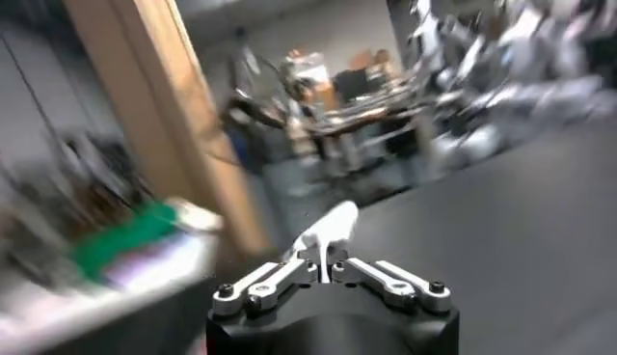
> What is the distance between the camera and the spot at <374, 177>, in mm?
~3428mm
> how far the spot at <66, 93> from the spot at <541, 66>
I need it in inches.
~223.5in
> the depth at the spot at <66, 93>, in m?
~4.614m
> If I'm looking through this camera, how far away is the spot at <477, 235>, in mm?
~440mm
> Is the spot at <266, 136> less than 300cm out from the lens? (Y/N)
N
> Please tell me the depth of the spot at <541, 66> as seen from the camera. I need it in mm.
~1678mm
